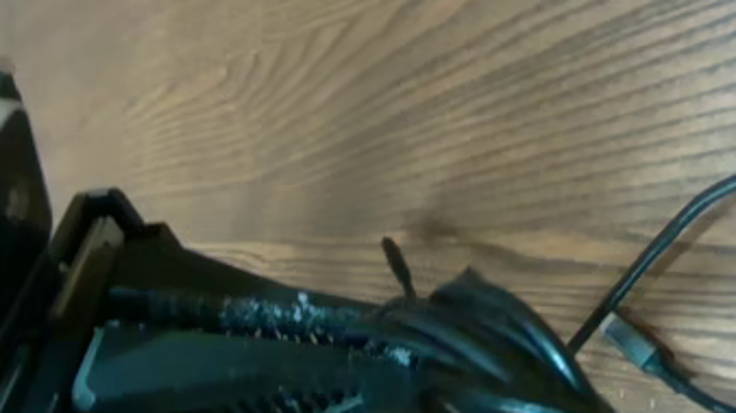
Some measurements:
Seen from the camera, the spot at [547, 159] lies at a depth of 29.7 centimeters.
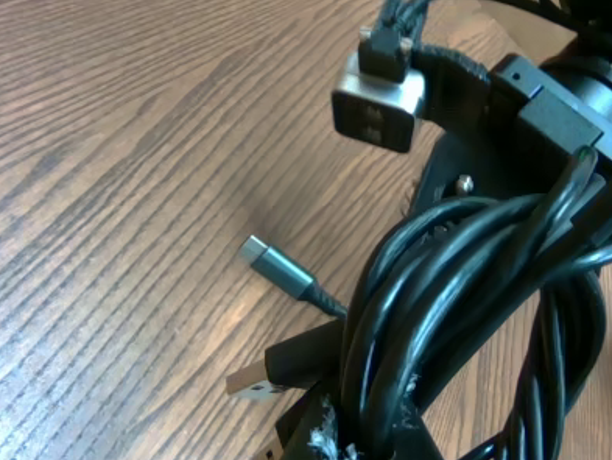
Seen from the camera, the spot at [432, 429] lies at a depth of 31.0 centimeters.
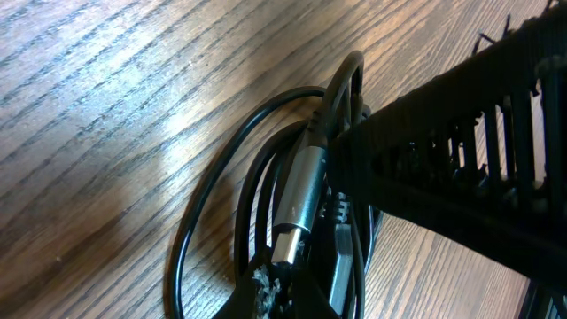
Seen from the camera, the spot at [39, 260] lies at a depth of 9.2 centimeters.
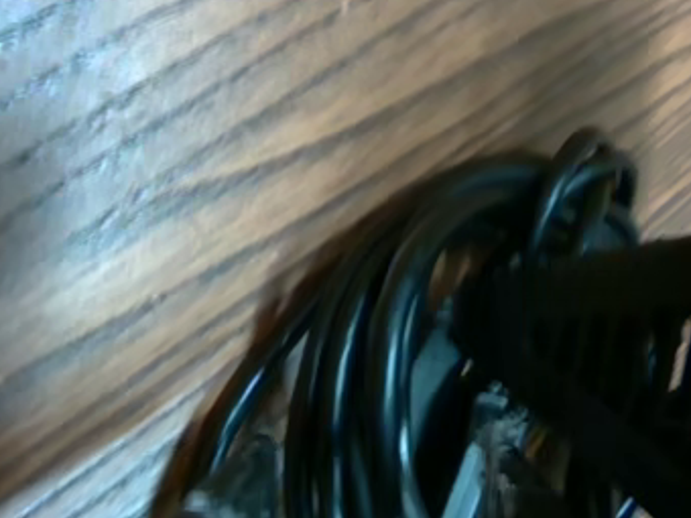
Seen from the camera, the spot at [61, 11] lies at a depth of 9.6 centimeters.
